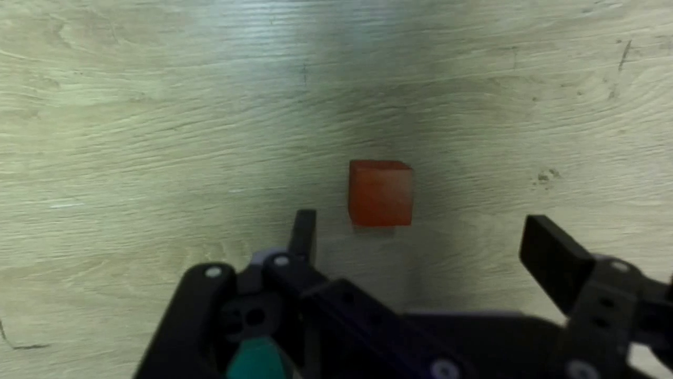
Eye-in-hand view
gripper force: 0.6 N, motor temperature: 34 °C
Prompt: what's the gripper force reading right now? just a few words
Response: it's 0.6 N

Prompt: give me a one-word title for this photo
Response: reaching

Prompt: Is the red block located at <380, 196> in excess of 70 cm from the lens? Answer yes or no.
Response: No

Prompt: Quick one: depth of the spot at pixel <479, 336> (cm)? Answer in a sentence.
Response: The spot at pixel <479, 336> sits about 9 cm away.

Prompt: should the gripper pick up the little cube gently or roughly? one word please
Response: gently

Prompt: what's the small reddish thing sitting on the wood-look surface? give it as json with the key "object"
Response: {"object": "block"}

